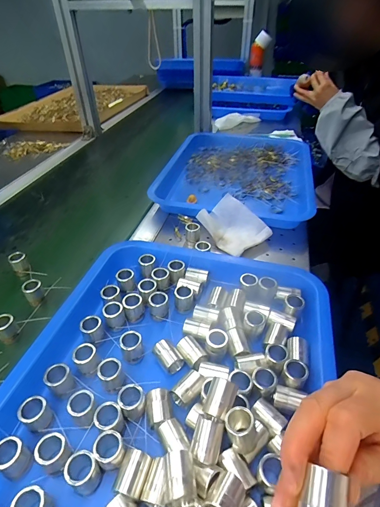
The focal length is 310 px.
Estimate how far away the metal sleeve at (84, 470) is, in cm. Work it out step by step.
Opposite edges: (83, 450), (83, 496)
Actual size ≈ 3.6 cm
Size in the image = 496 − 450 = 46 px
Distance from the camera = focal length × actual size / size in the image = 310 × 3.6 / 46 = 24.3 cm
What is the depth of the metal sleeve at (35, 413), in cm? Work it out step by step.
Opposite edges: (16, 414), (53, 414)
Actual size ≈ 3.3 cm
Size in the image = 53 − 16 = 37 px
Distance from the camera = focal length × actual size / size in the image = 310 × 3.3 / 37 = 27.6 cm
